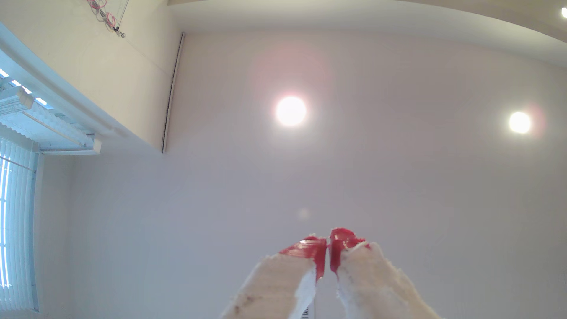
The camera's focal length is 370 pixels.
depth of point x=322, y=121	114.2 cm
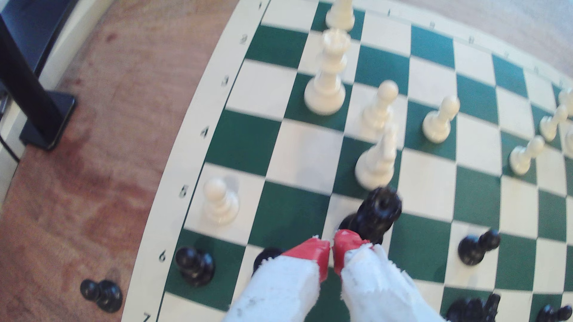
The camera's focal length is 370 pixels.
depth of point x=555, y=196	20.9 cm
